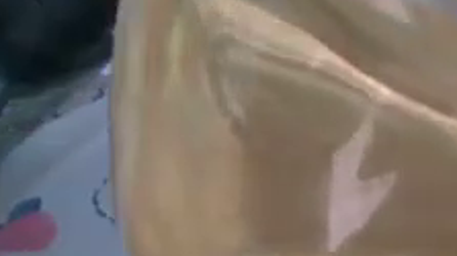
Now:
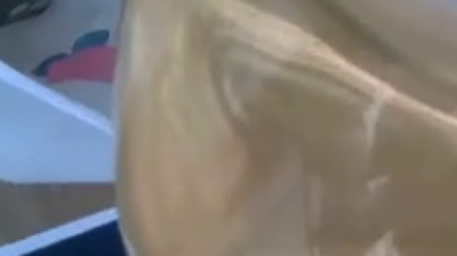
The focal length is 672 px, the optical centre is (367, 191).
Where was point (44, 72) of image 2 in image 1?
out of view
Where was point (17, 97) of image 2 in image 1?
out of view
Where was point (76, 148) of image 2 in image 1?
out of view
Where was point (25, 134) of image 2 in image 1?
out of view
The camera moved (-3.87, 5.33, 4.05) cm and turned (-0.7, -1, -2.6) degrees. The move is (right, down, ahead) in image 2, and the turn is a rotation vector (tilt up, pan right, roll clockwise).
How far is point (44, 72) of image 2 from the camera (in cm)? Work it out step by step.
Same point in image 1: out of view, so can't triangulate
Depth by eye ≈ 23.3 cm
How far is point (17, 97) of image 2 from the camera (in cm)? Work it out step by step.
Same point in image 1: out of view, so can't triangulate
Depth by eye ≈ 16.8 cm
